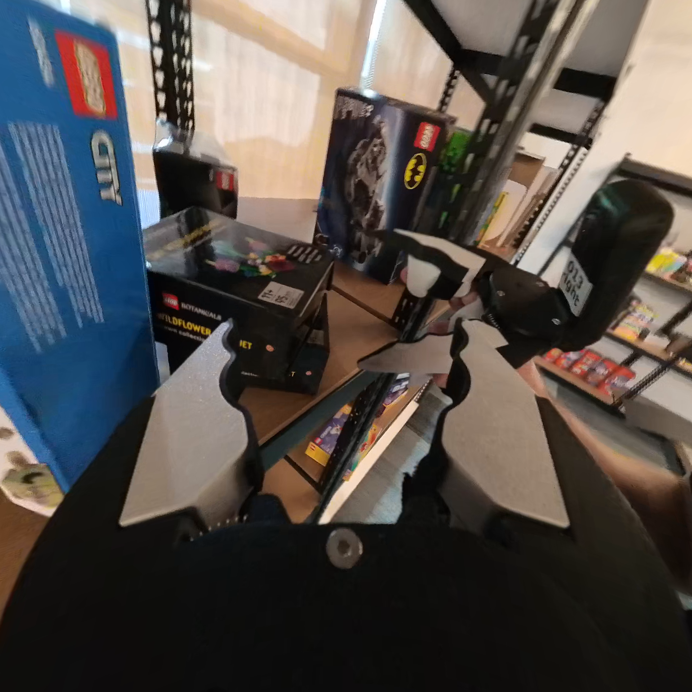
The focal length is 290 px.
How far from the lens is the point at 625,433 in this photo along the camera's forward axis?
102.09 inches

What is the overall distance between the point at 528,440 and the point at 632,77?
12.852ft

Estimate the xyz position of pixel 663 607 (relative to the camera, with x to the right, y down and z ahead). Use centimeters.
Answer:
(5.0, 4.1, 4.6)

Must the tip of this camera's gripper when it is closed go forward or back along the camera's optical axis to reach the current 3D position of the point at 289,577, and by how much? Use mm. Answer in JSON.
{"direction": "back", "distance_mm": 106}

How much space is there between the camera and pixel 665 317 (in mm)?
2746

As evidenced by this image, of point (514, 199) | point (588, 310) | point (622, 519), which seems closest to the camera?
point (622, 519)

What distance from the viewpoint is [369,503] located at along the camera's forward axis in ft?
4.71

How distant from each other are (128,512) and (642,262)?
0.25 m

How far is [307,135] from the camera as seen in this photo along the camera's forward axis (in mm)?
848

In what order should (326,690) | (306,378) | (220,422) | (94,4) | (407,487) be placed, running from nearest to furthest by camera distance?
(326,690)
(220,422)
(306,378)
(407,487)
(94,4)

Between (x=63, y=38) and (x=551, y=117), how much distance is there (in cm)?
230.0

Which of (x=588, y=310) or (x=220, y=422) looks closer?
(x=220, y=422)

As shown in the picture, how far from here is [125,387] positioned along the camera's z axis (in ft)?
0.54

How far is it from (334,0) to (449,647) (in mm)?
1101

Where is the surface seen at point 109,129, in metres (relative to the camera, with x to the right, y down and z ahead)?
(-0.089, -0.082, 0.109)

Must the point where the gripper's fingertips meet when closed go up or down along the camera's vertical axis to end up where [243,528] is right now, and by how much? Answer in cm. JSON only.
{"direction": "down", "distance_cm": 4.8}

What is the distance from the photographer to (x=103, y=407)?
153 mm

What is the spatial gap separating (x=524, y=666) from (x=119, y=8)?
0.79 metres

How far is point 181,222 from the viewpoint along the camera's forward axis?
0.23 m

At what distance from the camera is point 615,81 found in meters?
0.99

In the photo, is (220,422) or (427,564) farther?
(220,422)

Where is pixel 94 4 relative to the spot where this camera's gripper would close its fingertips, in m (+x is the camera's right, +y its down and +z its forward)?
(-0.374, -0.494, 0.281)

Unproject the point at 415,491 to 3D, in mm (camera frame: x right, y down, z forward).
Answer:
(72, 151, 301)

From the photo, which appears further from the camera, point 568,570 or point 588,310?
point 588,310

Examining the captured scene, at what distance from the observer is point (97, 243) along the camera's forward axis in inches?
4.70

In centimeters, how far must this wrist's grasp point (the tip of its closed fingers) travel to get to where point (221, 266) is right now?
10.5

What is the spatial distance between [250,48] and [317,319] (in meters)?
0.71
